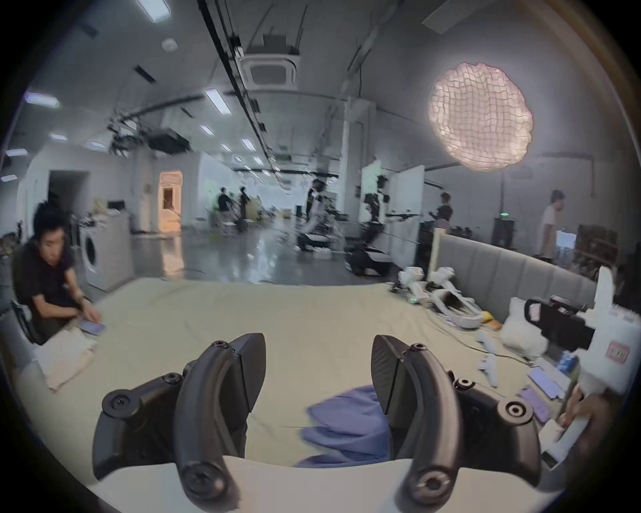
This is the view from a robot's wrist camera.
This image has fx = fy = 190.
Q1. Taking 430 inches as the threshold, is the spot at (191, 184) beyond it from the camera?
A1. no

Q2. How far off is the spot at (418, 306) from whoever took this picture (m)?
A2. 0.862 meters

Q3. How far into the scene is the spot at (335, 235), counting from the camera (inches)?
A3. 182.0 inches

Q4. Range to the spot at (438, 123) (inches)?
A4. 40.8 inches

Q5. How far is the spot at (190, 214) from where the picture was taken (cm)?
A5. 558.4 centimeters

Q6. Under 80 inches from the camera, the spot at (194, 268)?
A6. no

